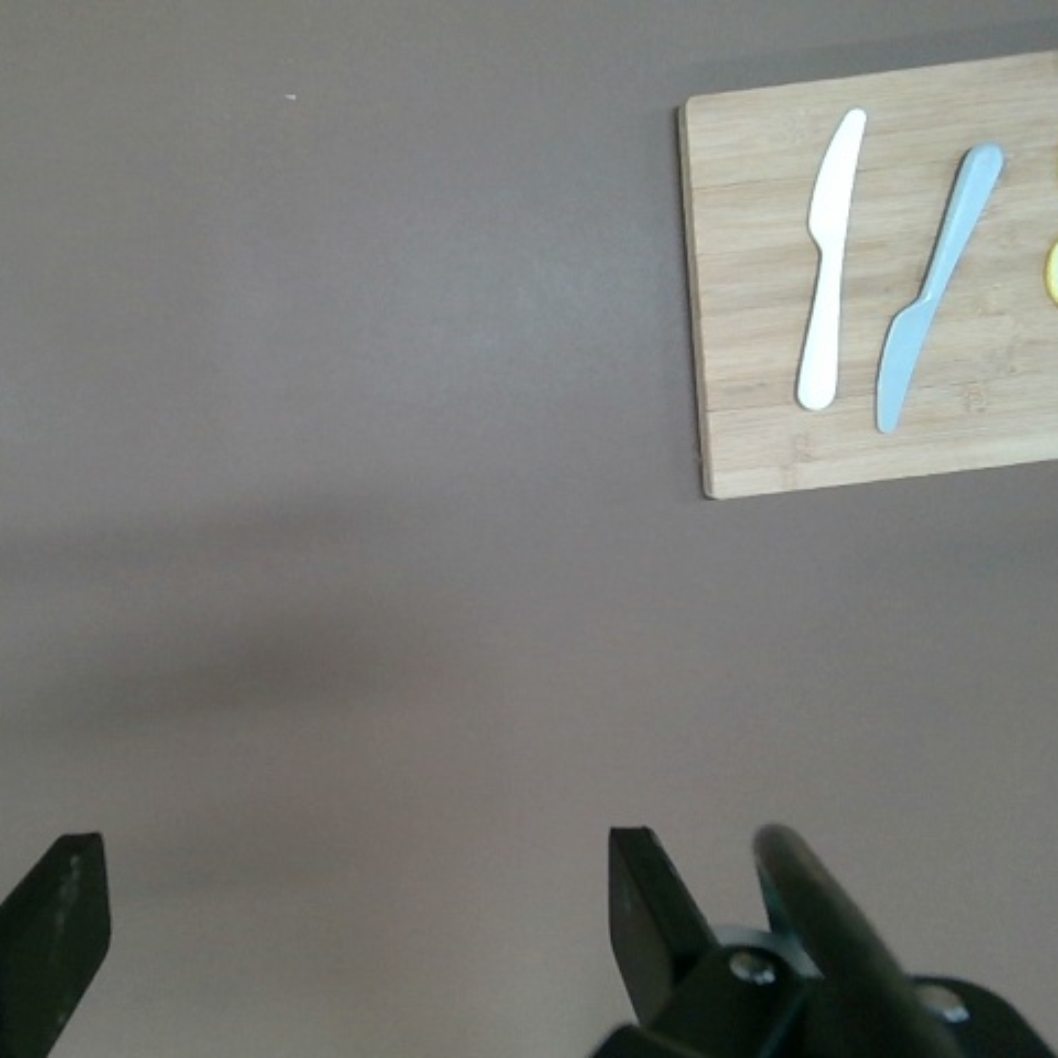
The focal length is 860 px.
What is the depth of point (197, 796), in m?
0.57
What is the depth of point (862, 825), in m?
0.58
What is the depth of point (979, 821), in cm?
57.8
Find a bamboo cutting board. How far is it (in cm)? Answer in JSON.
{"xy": [1012, 384], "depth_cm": 52.3}
